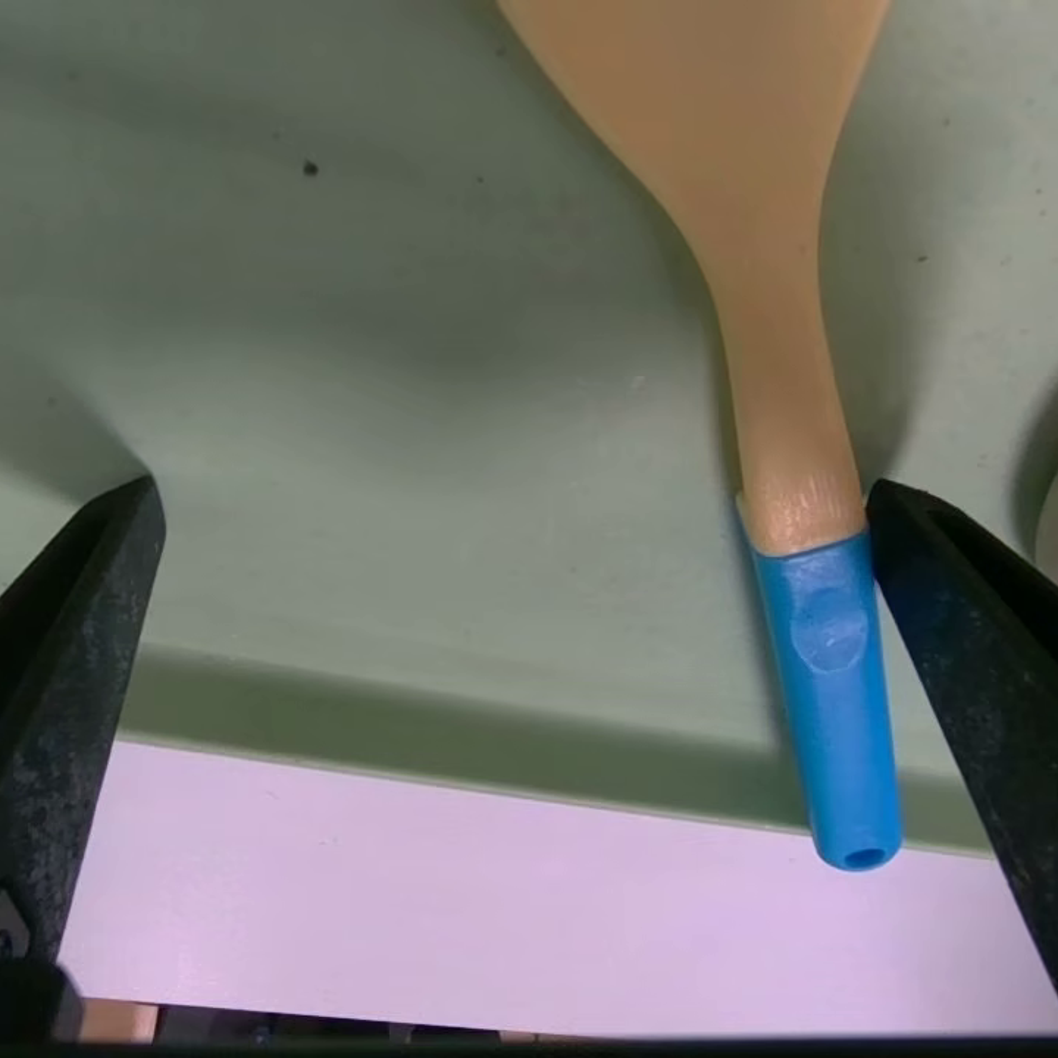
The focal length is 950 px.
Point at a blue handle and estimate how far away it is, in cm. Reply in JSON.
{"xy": [819, 582], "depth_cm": 12.1}
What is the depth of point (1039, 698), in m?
0.086
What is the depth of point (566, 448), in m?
0.116
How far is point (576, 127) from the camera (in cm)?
9.1
